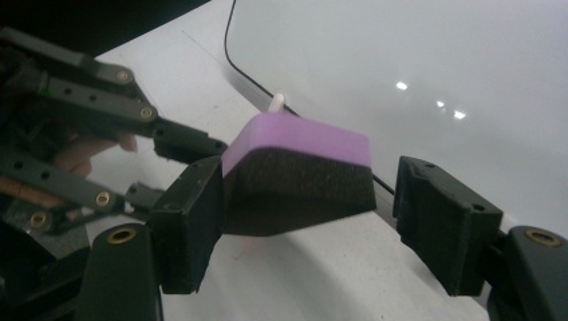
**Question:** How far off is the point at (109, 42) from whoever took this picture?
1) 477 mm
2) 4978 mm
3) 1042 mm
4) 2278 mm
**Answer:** 1

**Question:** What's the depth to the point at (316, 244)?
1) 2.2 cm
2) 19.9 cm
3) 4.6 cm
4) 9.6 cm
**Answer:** 2

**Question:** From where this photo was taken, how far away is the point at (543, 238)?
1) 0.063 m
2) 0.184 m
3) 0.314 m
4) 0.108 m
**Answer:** 1

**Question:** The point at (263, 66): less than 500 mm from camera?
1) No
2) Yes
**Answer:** 2

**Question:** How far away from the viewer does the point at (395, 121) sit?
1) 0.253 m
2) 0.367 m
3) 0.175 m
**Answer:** 3

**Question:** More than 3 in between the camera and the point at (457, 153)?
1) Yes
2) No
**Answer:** 1

